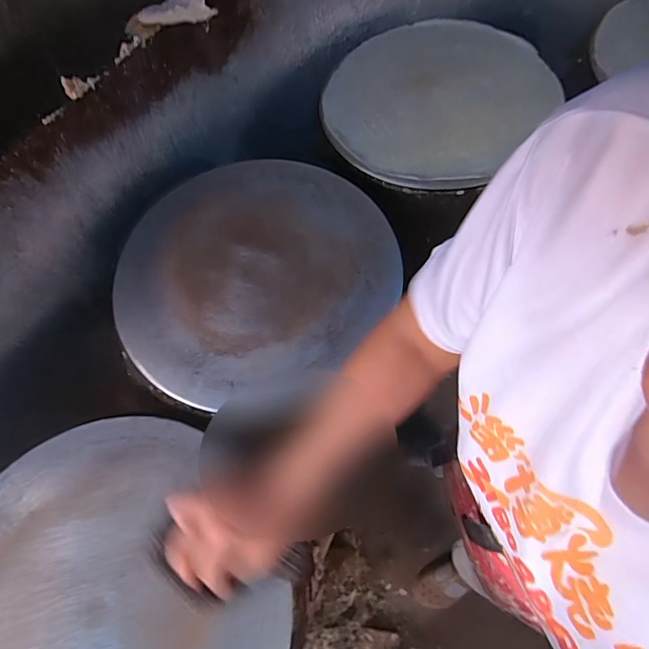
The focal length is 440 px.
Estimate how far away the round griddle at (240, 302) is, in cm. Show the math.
Endpoints: (113, 285), (403, 285)
True size ≈ 38.1 cm
Apparent size = 403 − 113 = 290 px
Distance = focal length × true size / apparent size = 440 × 38.1 / 290 = 57.8 cm
